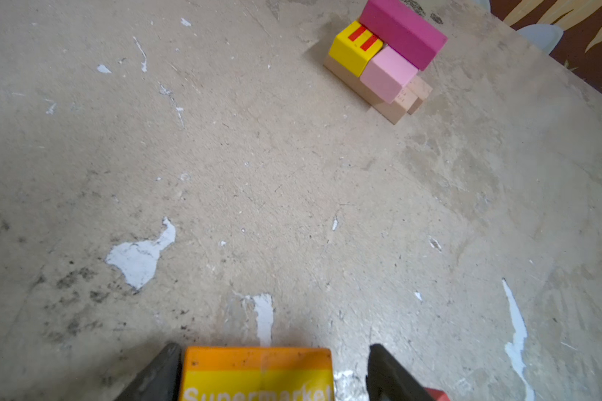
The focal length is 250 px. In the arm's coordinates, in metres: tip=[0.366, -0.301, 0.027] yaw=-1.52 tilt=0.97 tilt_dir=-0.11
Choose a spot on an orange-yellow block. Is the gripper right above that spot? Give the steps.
Orange-yellow block: at (255, 394)
Where the gripper would land: (273, 362)
Error right in the image ≈ -0.007 m
Error up in the image ≈ -0.009 m
Image right, in the arm's axes = (cos(yaw), sin(yaw)) = (cos(-1.52), sin(-1.52)) = (0.051, -0.999)
Image up, in the arm's axes = (-sin(yaw), cos(yaw)) = (0.999, 0.051)
Move = error right × image right + error up × image up = -0.007 × (0.051, -0.999) + (-0.009) × (0.999, 0.051) = (-0.009, 0.007) m
New position = tip + move = (0.366, -0.301) + (-0.009, 0.007) = (0.357, -0.294) m
Length of the move = √((-0.009)² + 0.007²) = 0.011 m
Lined up (within 0.02 m)? 0.011 < 0.02, so yes
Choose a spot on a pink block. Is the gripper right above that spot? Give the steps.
Pink block: at (388, 19)
Where the gripper would land: (273, 362)
Error right in the image ≈ 0.077 m
Error up in the image ≈ 0.198 m
Image right, in the arm's axes = (cos(yaw), sin(yaw)) = (cos(-1.52), sin(-1.52)) = (0.051, -0.999)
Image up, in the arm's axes = (-sin(yaw), cos(yaw)) = (0.999, 0.051)
Move = error right × image right + error up × image up = 0.077 × (0.051, -0.999) + 0.198 × (0.999, 0.051) = (0.202, -0.067) m
New position = tip + move = (0.366, -0.301) + (0.202, -0.067) = (0.568, -0.368) m
Length of the move = √(0.202² + (-0.067)²) = 0.213 m
Lined up (within 0.02 m)? 0.213 ≥ 0.02, so no
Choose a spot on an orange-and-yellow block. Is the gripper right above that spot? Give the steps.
Orange-and-yellow block: at (356, 45)
Where the gripper would land: (273, 362)
Error right in the image ≈ 0.056 m
Error up in the image ≈ 0.182 m
Image right, in the arm's axes = (cos(yaw), sin(yaw)) = (cos(-1.52), sin(-1.52)) = (0.051, -0.999)
Image up, in the arm's axes = (-sin(yaw), cos(yaw)) = (0.999, 0.051)
Move = error right × image right + error up × image up = 0.056 × (0.051, -0.999) + 0.182 × (0.999, 0.051) = (0.185, -0.047) m
New position = tip + move = (0.366, -0.301) + (0.185, -0.047) = (0.551, -0.348) m
Length of the move = √(0.185² + (-0.047)²) = 0.191 m
Lined up (within 0.02 m)? 0.191 ≥ 0.02, so no
